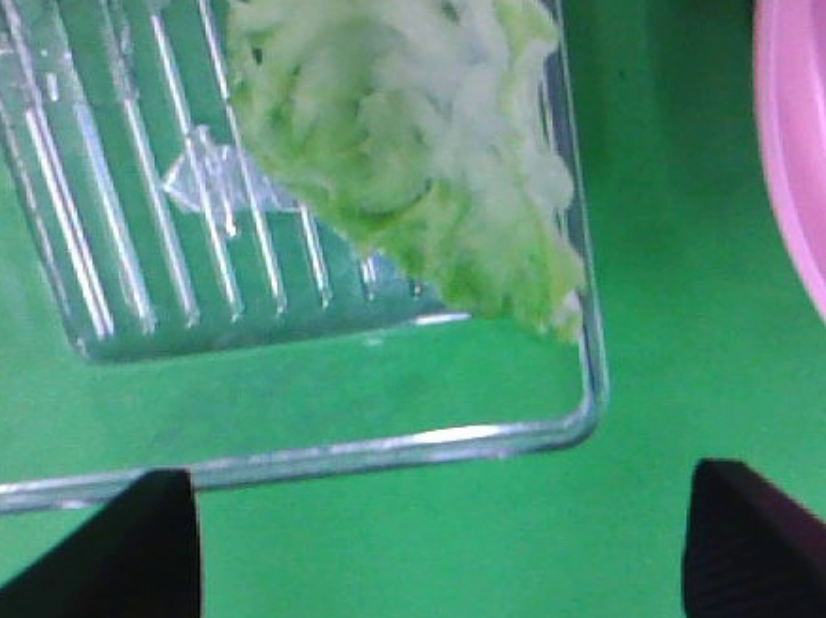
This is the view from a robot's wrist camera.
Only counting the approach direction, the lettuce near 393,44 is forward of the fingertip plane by 9.7 cm.
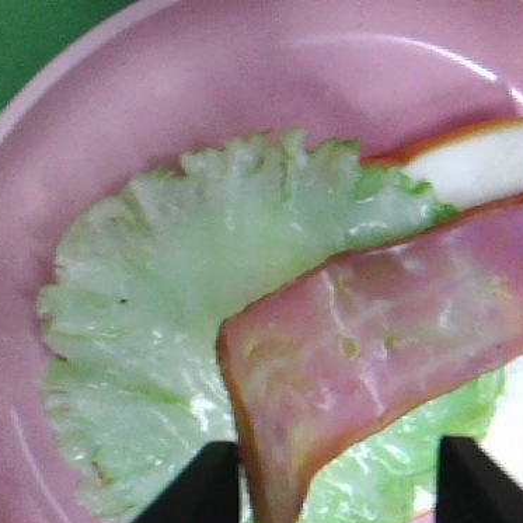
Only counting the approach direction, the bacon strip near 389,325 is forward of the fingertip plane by 5.2 cm.
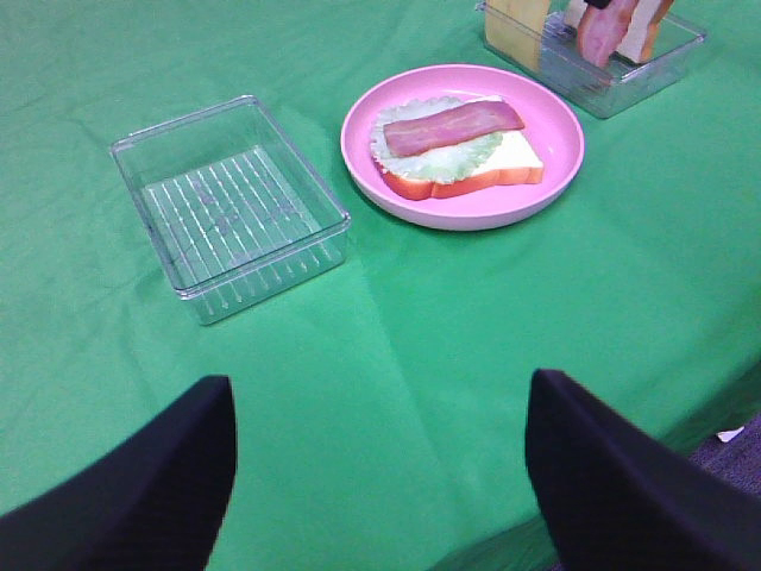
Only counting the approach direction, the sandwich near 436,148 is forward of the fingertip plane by 40.7 cm.
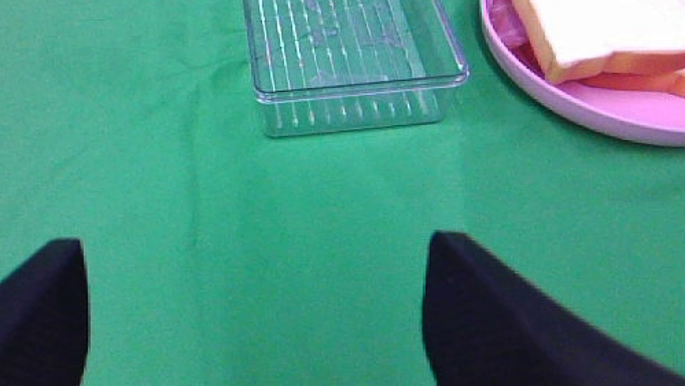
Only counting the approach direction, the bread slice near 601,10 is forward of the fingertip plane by 33.1 cm.
